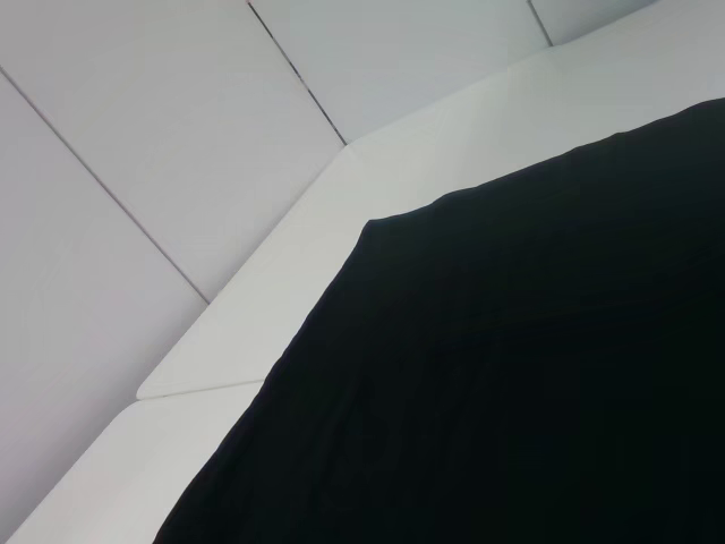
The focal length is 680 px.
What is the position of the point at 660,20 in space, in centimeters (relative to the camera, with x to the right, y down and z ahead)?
(33.0, -28.7, 78.5)

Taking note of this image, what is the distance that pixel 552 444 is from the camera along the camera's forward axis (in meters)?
0.370

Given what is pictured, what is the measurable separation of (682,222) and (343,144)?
80.3cm

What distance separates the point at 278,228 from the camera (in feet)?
3.466

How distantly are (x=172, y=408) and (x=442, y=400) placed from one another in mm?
383

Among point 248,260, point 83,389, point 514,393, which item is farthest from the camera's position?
point 248,260

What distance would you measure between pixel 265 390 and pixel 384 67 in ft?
2.027

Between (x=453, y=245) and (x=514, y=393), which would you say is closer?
(x=514, y=393)

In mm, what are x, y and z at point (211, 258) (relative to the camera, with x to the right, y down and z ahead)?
(-229, -22, 995)

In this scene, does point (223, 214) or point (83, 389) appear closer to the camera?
point (83, 389)

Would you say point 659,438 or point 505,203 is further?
point 505,203

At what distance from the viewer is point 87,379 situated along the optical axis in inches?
33.71

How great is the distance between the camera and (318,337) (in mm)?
649

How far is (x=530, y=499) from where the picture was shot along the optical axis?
350 mm

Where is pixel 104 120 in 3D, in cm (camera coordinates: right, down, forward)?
(-34.7, -20.2, 90.8)

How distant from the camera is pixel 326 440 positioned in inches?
19.78

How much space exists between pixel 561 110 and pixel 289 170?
495 millimetres

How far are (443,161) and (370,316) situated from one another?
0.988ft

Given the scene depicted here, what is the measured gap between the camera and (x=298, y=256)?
88.8 cm

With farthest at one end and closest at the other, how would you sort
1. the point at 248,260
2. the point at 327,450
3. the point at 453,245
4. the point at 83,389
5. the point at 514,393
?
the point at 248,260, the point at 83,389, the point at 453,245, the point at 327,450, the point at 514,393

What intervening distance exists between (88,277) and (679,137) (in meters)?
0.690

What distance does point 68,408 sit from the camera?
83.7cm

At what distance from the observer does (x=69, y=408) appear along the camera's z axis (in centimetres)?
83.8
